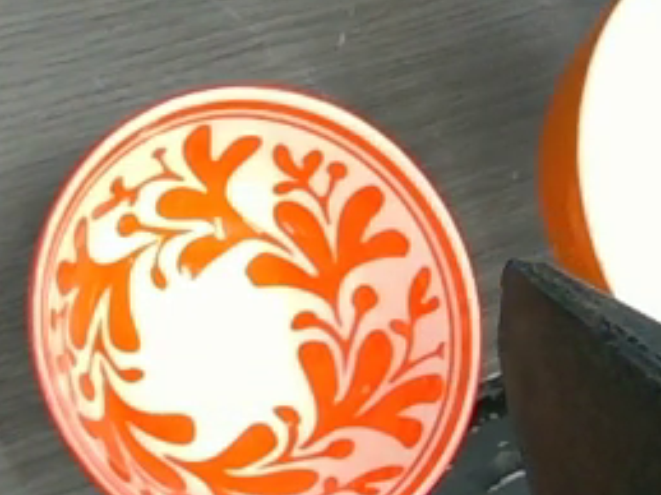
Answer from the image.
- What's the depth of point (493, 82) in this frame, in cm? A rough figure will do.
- 38 centimetres
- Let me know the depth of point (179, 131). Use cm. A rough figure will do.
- 27 centimetres
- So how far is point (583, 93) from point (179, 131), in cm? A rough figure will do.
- 10 centimetres
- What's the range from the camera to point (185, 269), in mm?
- 305 millimetres
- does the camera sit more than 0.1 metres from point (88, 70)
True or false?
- true
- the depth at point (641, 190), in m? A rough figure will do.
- 0.31 metres
